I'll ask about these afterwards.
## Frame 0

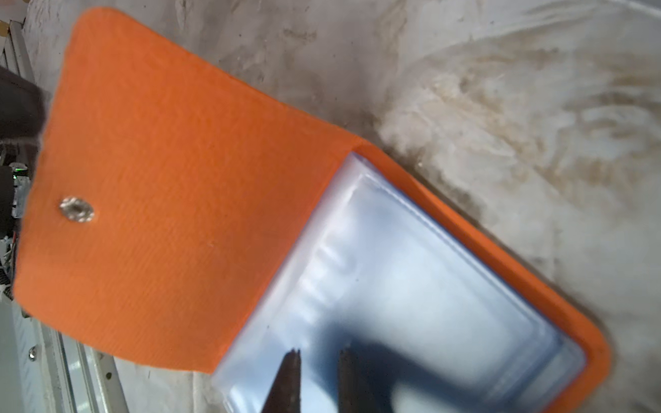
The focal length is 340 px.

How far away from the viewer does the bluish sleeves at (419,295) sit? The z-distance from the camera to the bluish sleeves at (419,295) is 0.087 metres.
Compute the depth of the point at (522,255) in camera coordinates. Measured from the camera, the point at (522,255) is 0.082 metres away.
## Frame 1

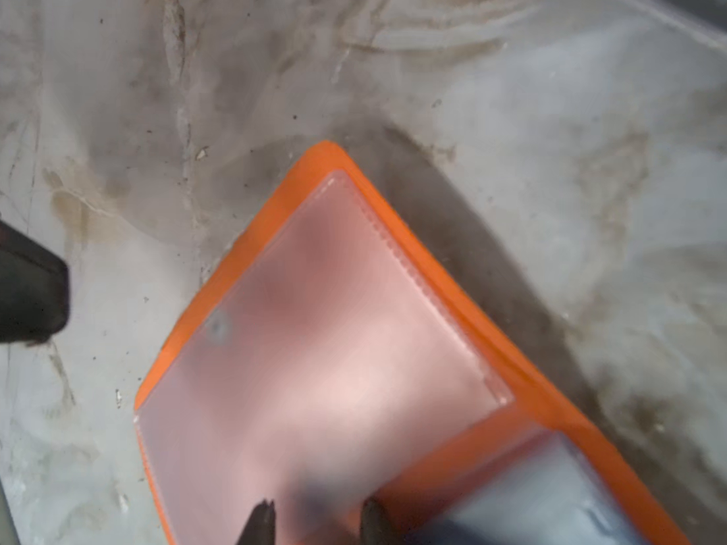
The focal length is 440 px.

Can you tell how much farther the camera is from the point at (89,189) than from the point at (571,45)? Depth-wise, the point at (89,189) exceeds the point at (571,45) by 0.064 metres.
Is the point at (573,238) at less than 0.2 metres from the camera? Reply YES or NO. YES
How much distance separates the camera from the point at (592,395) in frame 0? From where the picture was taken, the point at (592,395) in frame 0 is about 0.074 metres away.
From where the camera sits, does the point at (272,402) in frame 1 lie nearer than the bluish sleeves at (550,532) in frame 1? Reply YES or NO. NO
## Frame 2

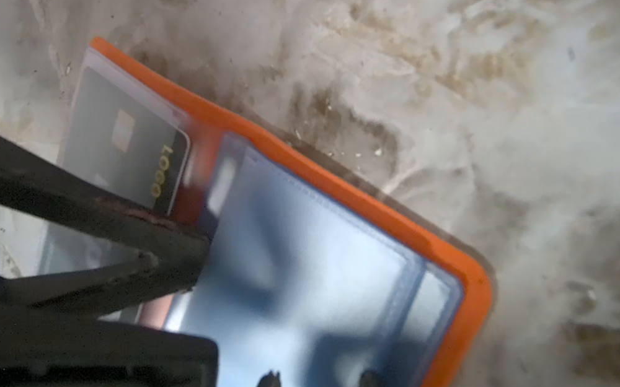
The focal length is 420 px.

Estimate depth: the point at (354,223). The point at (354,223) appears at a camera distance of 0.098 metres.
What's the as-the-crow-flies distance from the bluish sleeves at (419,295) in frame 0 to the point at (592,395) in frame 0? Measured in 3D, the distance from the bluish sleeves at (419,295) in frame 0 to the point at (592,395) in frame 0 is 0.038 metres.
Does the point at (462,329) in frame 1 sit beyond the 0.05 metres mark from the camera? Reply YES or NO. YES
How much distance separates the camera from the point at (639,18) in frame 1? Looking through the camera, the point at (639,18) in frame 1 is about 0.089 metres away.
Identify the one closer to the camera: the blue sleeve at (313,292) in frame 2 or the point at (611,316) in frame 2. Between the point at (611,316) in frame 2 and the blue sleeve at (313,292) in frame 2, the nearer to the camera turns out to be the point at (611,316) in frame 2.
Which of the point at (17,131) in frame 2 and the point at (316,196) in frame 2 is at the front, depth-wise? Of the point at (316,196) in frame 2 and the point at (17,131) in frame 2, the one nearer the lens is the point at (316,196) in frame 2.
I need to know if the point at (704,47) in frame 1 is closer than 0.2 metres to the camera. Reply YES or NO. YES
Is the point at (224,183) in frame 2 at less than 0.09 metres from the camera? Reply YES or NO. NO
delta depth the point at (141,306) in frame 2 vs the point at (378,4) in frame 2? The point at (141,306) in frame 2 is farther from the camera than the point at (378,4) in frame 2 by 0.037 metres.
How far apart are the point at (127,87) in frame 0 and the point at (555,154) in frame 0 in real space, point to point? The direct distance between the point at (127,87) in frame 0 and the point at (555,154) in frame 0 works out to 0.099 metres.
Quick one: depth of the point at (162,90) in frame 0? The distance from the camera to the point at (162,90) in frame 0 is 0.076 metres.
